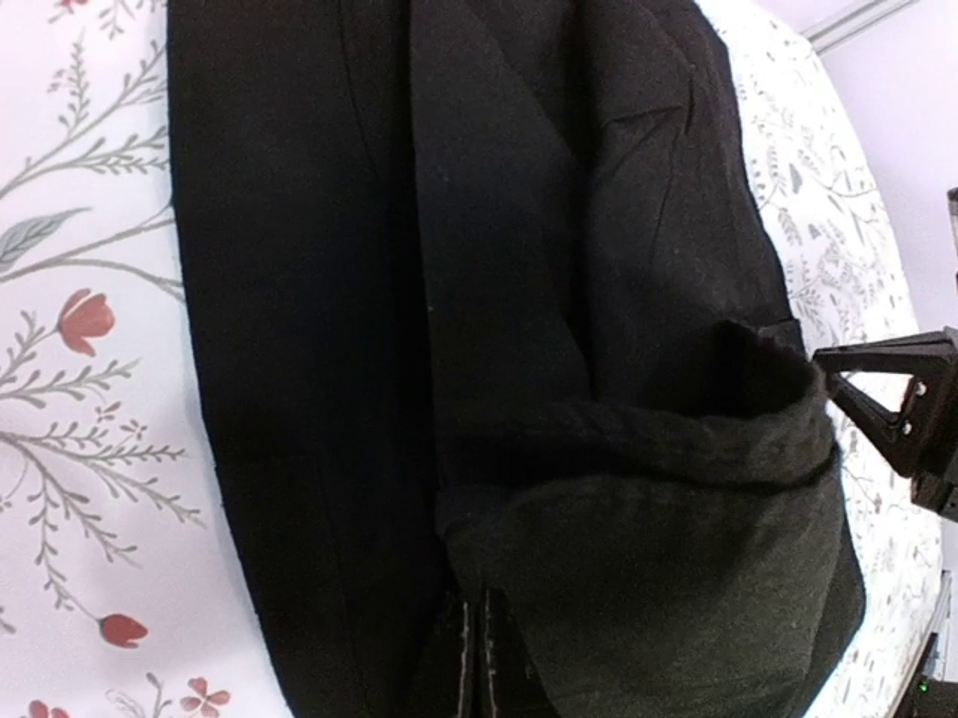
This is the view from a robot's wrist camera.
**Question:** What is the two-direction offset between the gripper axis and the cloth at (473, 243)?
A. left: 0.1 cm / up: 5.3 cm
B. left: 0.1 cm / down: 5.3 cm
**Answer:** A.

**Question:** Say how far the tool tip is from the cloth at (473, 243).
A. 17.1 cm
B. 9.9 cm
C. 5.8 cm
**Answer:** B.

